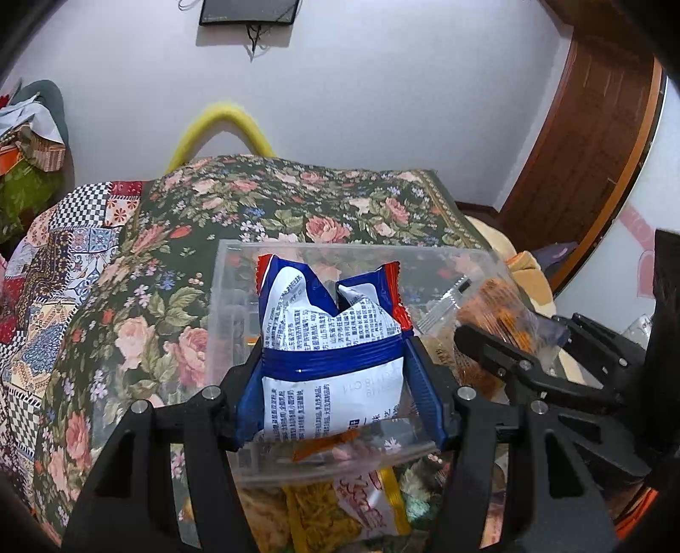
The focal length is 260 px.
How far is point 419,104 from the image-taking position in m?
1.178

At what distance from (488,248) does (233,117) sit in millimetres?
1148

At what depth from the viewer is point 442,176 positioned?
1617mm

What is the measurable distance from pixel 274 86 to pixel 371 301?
1225 millimetres

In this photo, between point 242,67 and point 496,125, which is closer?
point 242,67

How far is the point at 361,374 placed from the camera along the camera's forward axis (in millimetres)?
96

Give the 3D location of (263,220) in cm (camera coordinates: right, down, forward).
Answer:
(-9.3, -6.5, 30.1)

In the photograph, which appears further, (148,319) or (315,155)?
(315,155)

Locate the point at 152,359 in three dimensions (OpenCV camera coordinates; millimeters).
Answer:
(-157, 70, 168)

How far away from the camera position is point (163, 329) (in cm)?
18.6

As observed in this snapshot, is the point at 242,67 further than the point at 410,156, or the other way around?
the point at 410,156

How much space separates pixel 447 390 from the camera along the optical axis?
0.076 meters

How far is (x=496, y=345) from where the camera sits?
0.379 ft

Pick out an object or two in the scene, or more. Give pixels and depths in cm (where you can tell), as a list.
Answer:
- clear plastic bin (225, 272)
- floral bedspread (263, 199): 33.8 cm

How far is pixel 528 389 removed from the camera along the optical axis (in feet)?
0.280

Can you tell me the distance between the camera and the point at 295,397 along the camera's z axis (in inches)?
3.42

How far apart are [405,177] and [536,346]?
470mm

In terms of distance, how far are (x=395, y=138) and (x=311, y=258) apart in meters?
1.386
